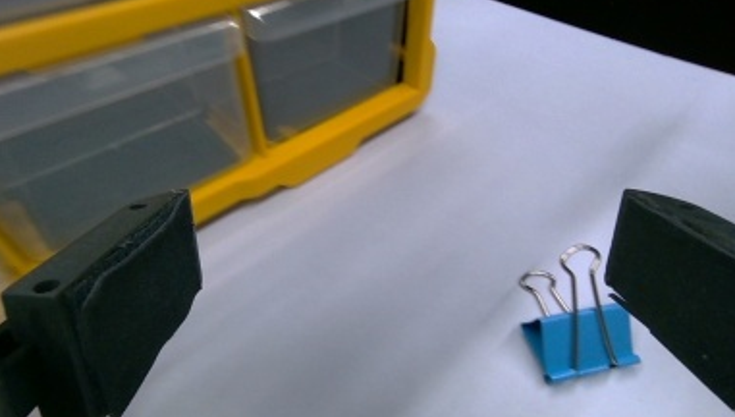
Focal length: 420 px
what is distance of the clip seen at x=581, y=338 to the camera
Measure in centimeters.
17.5cm
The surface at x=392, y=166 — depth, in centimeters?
27.4cm
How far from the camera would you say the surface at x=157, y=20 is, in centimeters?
16.1cm
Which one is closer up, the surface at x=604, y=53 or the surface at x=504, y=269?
the surface at x=504, y=269
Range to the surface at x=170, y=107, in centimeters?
19.1cm
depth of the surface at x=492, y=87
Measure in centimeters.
34.6cm
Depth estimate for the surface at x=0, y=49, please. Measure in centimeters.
13.5cm
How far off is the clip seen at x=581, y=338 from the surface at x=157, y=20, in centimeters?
21.4cm
